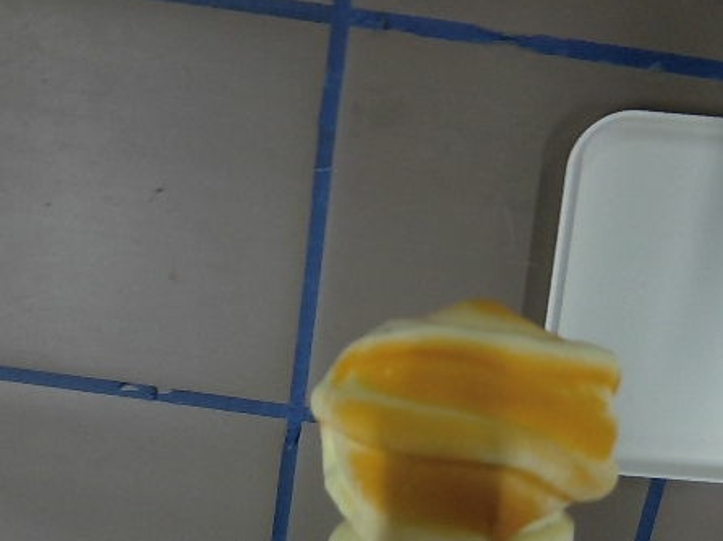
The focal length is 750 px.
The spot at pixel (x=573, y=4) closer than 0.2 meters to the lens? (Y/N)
N.
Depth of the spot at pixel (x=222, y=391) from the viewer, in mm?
Around 473 millimeters.
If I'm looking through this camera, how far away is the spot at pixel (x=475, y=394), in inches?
Around 5.6 inches.
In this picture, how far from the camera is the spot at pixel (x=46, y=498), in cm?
Around 49.7 centimeters.
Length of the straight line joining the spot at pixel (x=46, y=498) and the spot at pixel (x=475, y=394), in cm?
Around 44.1 centimeters.
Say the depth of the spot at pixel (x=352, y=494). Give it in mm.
Around 142 millimeters.
